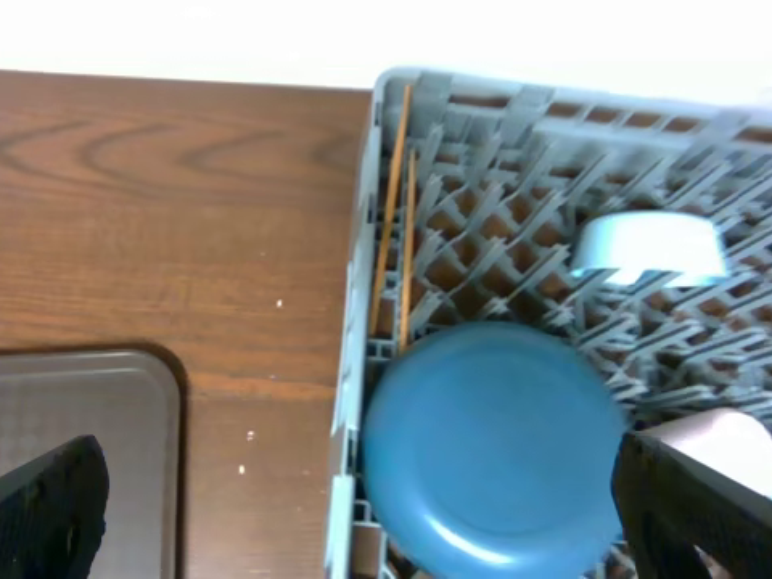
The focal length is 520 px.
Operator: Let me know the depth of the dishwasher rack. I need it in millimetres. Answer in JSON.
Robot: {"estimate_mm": 521}
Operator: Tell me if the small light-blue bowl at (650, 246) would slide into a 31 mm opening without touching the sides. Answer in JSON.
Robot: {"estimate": false}
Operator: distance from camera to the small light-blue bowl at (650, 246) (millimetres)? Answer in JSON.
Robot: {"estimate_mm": 392}
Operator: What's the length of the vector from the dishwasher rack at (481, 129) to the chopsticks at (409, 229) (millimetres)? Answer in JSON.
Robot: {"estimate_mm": 130}
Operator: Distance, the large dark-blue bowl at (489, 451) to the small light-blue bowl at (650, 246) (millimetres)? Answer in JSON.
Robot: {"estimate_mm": 198}
